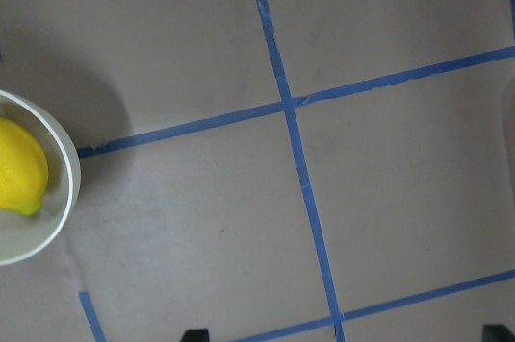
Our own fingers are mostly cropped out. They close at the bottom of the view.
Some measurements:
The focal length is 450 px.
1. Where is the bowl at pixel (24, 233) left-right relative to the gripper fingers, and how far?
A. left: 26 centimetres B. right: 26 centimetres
A
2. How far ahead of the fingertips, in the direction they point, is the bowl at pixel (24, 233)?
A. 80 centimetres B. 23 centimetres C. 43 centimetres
B
